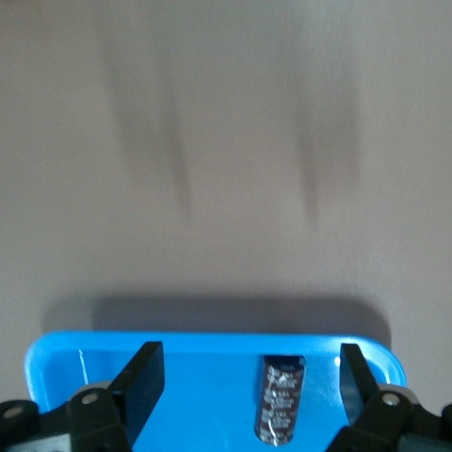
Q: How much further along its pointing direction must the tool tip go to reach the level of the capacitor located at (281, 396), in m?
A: 0.075 m or so.
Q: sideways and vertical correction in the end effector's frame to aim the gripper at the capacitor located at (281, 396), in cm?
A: Shift 1.5 cm to the right and 5.6 cm down.
